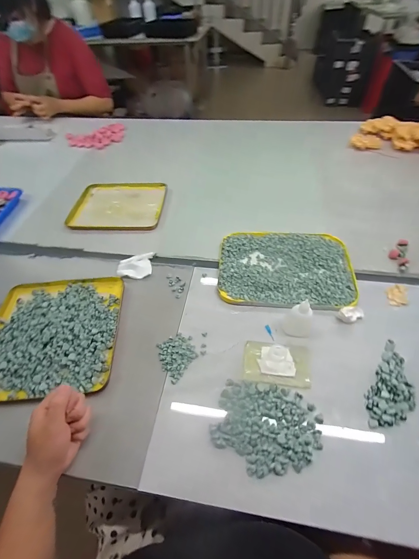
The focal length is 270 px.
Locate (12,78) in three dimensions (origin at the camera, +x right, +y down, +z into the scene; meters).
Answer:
(-0.898, -0.916, 1.225)

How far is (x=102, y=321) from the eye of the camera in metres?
0.510

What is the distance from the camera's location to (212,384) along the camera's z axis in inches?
17.30

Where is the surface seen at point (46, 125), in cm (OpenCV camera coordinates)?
(-71.0, -67.0, 116.9)

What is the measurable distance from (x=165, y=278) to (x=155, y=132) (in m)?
0.601

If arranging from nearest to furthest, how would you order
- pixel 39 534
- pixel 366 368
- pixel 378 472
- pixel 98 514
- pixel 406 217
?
pixel 39 534 < pixel 378 472 < pixel 366 368 < pixel 98 514 < pixel 406 217

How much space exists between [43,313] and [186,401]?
33.1 cm

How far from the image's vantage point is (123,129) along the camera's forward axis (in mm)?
1127

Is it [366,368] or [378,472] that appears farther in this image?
[366,368]

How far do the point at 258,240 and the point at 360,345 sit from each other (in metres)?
0.302

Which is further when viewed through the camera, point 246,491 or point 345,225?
point 345,225

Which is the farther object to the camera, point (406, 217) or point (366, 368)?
point (406, 217)

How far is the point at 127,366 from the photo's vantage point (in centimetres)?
46.9

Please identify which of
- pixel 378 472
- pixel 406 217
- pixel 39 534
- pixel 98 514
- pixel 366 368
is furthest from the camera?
pixel 406 217

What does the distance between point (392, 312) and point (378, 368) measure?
0.124 metres

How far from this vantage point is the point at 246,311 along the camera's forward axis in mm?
520

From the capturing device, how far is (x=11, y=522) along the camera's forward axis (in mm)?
312

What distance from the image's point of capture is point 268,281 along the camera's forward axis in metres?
0.546

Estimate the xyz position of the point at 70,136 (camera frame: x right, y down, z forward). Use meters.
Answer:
(-0.567, -0.582, 1.092)

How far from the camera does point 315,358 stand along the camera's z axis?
484 millimetres

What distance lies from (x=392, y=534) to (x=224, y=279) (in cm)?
43.8

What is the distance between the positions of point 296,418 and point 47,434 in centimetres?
33.5

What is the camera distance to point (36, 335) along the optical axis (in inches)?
19.09
